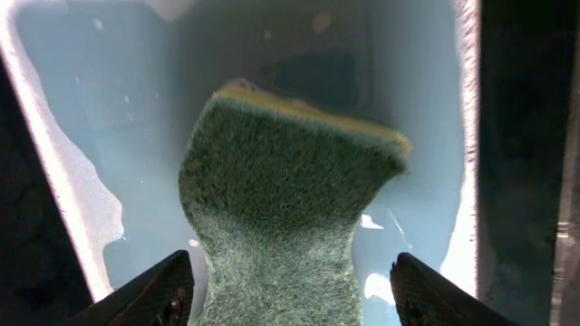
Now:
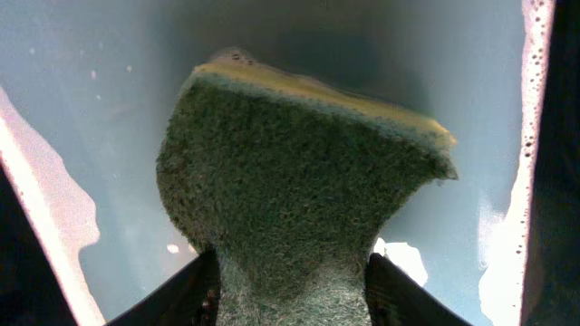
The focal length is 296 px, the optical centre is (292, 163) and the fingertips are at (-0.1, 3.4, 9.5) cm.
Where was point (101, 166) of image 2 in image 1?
[127, 172]
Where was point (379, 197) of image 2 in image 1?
[355, 192]
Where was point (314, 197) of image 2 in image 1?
[305, 192]
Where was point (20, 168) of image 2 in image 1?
[58, 175]
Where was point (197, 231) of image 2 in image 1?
[206, 225]
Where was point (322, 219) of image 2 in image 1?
[311, 209]
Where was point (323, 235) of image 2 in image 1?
[312, 222]
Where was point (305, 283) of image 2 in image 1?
[300, 263]
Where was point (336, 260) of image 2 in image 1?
[324, 244]
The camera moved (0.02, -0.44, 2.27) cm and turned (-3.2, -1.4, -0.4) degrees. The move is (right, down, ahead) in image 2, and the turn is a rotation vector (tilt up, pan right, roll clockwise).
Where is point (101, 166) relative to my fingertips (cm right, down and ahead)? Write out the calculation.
Same point in image 1: (127, 172)
Lens distortion: small
Without the rotation = (127, 172) rotated by (3.2, 1.4, 0.4) degrees = (136, 154)
Shift in x = 136 - 101 = 35 px
Pixels from centre = 136 - 292 = -156 px
Depth = (focal length * move right - pixels from centre * move ahead) / shift = (296 * 0.02 - (-156) * 2.27) / 35 = (5.92 - (-354.12)) / 35 = 360.04 / 35 = 10.3 cm
Right of the camera = (x - centre x) * depth / focal length = (101 - 292) * 10.3 / 296 = -6.6 cm
Down from the camera = (y - centre y) * depth / focal length = (166 - 163) * 10.3 / 296 = 0.1 cm
From the fingertips = (right, down, depth) - fingertips = (-6.6, 0.1, 10.3) - (-0.1, 3.4, 9.5) = (-6.5, -3.3, 0.8) cm
Between the fingers? no
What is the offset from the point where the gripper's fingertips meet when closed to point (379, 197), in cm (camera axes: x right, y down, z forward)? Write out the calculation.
Same point in image 1: (355, 192)
Lens distortion: small
Without the rotation = (355, 192) rotated by (3.2, 1.4, 0.4) degrees = (362, 176)
Shift in y = 176 - 197 = -21 px
Pixels from centre = 176 - 163 = 13 px
Depth = (focal length * move down - pixels from centre * move ahead) / shift = (296 * (-0.44) - 13 * 2.27) / (-21) = (-130.24 - 29.51) / (-21) = -159.75 / (-21) = 7.6 cm
Right of the camera = (x - centre x) * depth / focal length = (379 - 292) * 7.6 / 296 = 2.2 cm
Down from the camera = (y - centre y) * depth / focal length = (197 - 163) * 7.6 / 296 = 0.9 cm
From the fingertips = (right, down, depth) - fingertips = (2.2, 0.9, 7.6) - (-0.1, 3.4, 9.5) = (2.3, -2.5, -1.9) cm
Between the fingers? no
